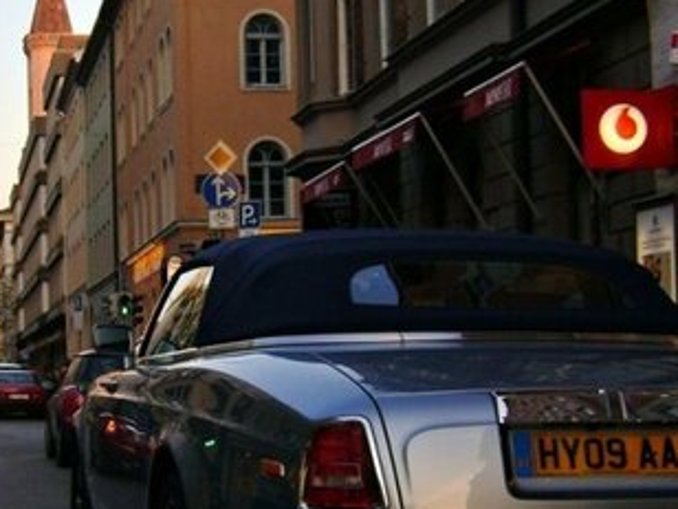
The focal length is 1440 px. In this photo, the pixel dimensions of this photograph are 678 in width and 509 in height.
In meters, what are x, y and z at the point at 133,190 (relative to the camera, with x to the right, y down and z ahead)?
(-7.47, -2.32, 51.95)

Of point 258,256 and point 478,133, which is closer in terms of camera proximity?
point 258,256

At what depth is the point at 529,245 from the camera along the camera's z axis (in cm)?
563

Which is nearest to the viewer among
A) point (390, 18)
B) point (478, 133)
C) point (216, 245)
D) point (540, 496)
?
point (540, 496)

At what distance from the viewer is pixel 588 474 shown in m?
3.99

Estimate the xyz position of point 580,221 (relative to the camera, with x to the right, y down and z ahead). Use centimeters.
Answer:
(264, -36, 1586)

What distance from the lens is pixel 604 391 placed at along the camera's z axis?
4057 mm

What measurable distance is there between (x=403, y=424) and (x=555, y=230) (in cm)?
1253

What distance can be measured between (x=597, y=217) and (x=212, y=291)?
10100 millimetres

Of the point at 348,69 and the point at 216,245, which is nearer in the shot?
the point at 216,245

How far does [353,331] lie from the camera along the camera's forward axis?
492cm

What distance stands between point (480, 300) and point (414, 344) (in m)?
0.65

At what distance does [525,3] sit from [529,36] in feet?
2.57

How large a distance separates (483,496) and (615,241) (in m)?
11.1

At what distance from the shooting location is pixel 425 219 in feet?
68.9

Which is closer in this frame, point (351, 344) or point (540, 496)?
point (540, 496)

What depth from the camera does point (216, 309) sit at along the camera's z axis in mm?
5406

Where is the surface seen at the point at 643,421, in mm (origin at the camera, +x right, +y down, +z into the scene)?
(853, 469, 4056)

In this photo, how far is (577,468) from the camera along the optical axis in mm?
3990

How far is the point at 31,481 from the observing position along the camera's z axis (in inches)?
610

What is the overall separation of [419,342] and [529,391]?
2.31 ft

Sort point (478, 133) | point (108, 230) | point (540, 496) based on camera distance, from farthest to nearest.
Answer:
point (108, 230), point (478, 133), point (540, 496)

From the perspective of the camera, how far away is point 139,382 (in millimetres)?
6095
